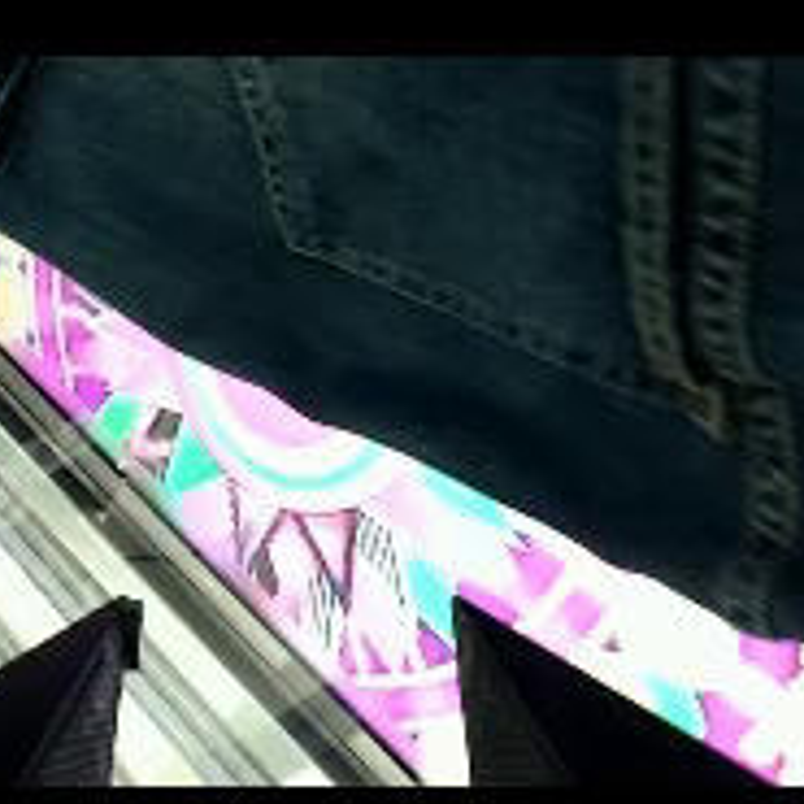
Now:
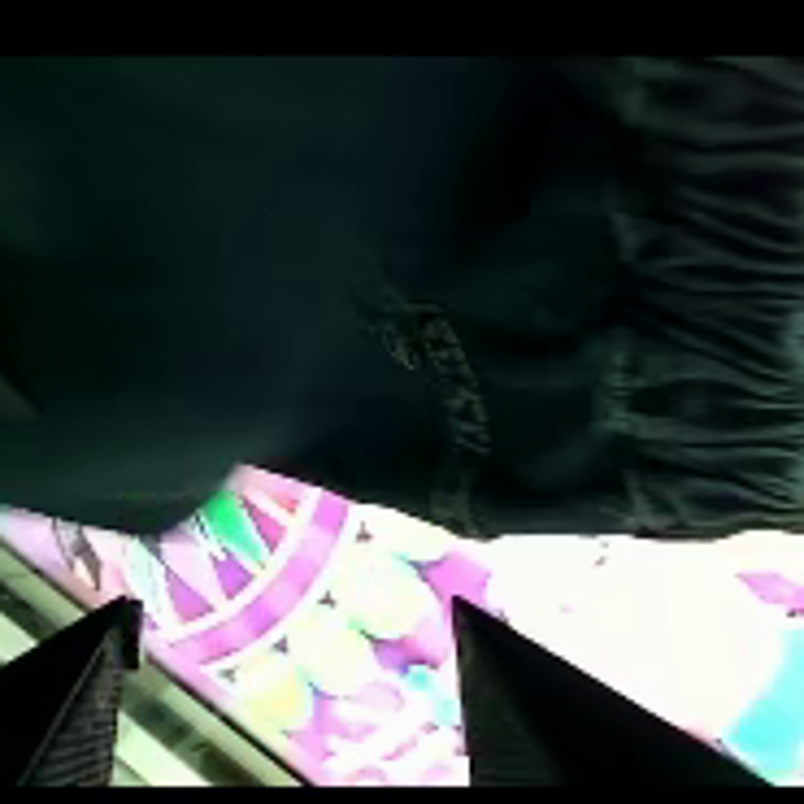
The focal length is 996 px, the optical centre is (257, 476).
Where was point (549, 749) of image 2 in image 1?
on the gripper
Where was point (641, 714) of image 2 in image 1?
on the gripper
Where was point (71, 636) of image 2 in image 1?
on the gripper
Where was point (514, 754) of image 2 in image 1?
on the gripper
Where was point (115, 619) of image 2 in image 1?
on the gripper
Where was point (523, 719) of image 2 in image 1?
on the gripper
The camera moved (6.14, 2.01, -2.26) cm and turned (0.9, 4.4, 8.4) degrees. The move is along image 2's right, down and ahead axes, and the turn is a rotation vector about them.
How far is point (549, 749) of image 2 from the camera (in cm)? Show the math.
Same point in image 1: it moves with the camera, so can't triangulate
Depth ≈ 14.3 cm
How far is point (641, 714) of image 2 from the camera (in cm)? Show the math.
Same point in image 1: it moves with the camera, so can't triangulate
Depth ≈ 14.5 cm
